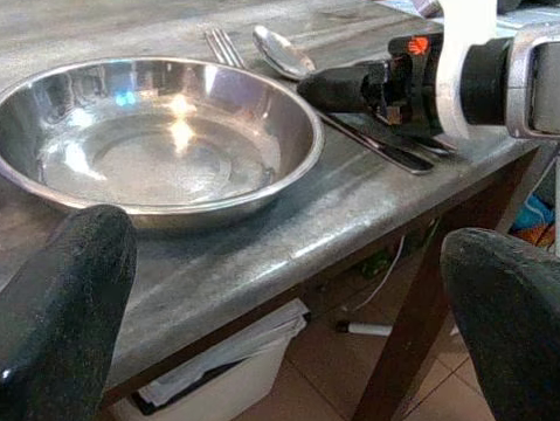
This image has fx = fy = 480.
Query: Please report the distance between the lens and the spot at (282, 26). Give it in millimetres. Just the number.
Result: 480
Query: Please report the distance between the lens and the spot at (455, 59). Give it in millimetres. Just the number.
Result: 256
Query: Please report the distance between the lens and the spot at (523, 45). Give it in millimetres. Just the number.
Result: 228
